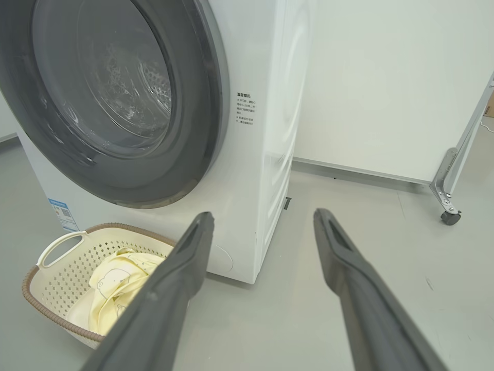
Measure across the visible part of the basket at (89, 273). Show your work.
Actual size ≈ 22.5 cm
Edges: (53, 321), (127, 225)
Size in pixels = √((127 - 53)² + (321 - 225)²) = 121 px
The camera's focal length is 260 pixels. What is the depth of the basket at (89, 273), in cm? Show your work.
Distance from the camera = focal length · actual size / size in pixels = 260 · 22.5 / 121 = 48.3 cm
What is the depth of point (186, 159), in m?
0.420
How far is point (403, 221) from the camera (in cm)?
91.4
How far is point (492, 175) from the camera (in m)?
1.286
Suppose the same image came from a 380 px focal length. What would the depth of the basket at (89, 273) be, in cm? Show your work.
Distance from the camera = focal length · actual size / size in pixels = 380 · 22.5 / 121 = 70.7 cm
